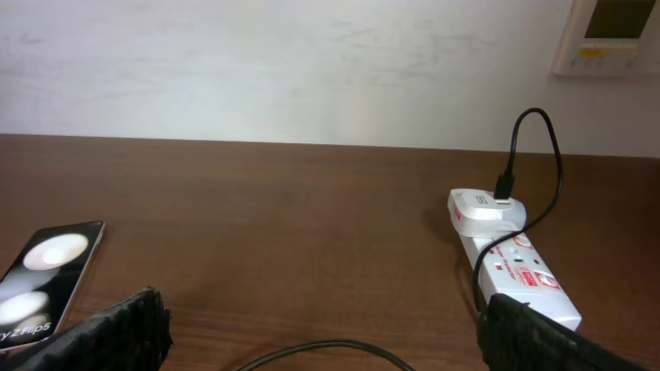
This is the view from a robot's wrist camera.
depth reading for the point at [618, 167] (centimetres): 57.0
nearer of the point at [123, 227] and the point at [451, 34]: point at [123, 227]
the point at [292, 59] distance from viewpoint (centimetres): 55.7
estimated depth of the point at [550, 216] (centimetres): 43.5
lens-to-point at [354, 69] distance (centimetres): 55.9
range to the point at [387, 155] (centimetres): 59.3
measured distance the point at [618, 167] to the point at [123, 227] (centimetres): 77.0
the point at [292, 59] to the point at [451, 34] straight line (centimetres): 25.7
